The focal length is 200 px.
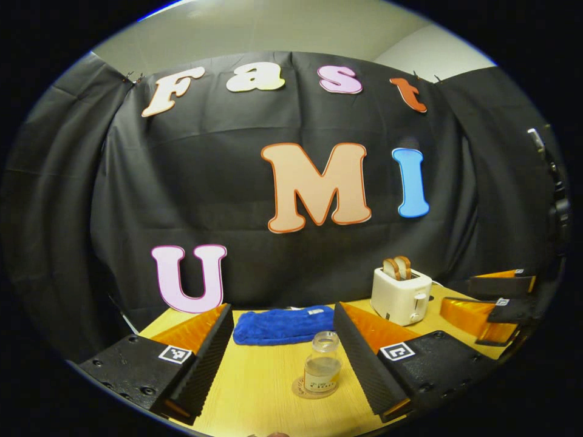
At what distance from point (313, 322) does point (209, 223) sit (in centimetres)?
45.8

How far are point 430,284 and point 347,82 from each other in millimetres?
889

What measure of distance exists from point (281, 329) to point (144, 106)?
1.078m

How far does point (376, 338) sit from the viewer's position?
0.080m

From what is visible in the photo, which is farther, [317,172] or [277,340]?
[317,172]

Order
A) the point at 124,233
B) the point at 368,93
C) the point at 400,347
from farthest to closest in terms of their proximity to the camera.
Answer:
1. the point at 368,93
2. the point at 124,233
3. the point at 400,347

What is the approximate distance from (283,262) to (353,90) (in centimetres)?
81.9

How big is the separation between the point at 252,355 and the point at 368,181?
0.675 meters

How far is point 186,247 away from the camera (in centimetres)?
56.0

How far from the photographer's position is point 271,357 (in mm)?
347

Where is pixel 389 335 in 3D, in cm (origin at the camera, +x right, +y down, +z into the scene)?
(5.6, 7.4, 8.1)

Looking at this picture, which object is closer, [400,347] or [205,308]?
[400,347]

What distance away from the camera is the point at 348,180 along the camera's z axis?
0.592m

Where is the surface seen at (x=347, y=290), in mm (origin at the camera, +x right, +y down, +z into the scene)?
(201, 290, 632)

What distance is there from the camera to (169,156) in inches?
20.75

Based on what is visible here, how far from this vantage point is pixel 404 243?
0.612 m

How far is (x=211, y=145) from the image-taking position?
54.6 centimetres

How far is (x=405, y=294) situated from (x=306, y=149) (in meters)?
0.557

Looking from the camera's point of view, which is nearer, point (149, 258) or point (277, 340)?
point (277, 340)

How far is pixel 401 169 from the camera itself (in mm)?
608

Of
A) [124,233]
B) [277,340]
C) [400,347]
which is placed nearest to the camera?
[400,347]

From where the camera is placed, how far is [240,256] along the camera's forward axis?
590mm

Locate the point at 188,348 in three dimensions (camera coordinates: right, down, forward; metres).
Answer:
(-0.051, 0.075, 0.067)
